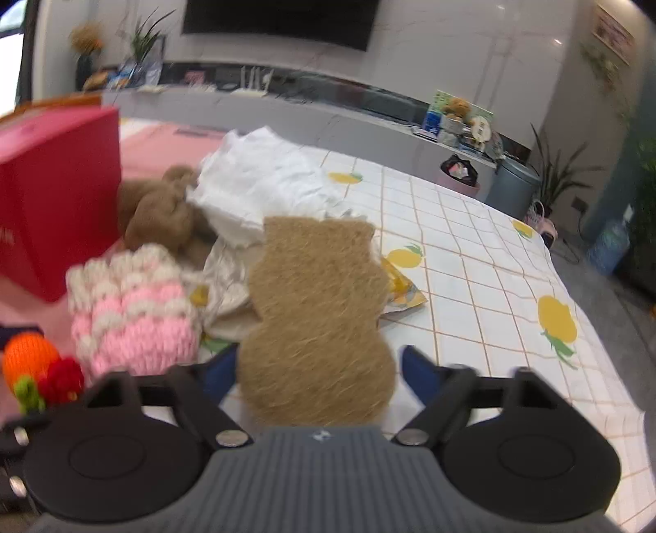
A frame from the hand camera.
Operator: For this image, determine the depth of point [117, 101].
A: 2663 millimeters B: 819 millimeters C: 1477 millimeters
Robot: C
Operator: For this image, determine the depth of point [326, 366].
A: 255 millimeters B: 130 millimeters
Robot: B
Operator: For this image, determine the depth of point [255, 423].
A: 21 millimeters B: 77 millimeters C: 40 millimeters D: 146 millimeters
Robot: D
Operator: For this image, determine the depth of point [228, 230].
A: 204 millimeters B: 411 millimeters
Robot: A
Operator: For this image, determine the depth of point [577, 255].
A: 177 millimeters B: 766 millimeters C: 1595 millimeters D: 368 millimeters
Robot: C
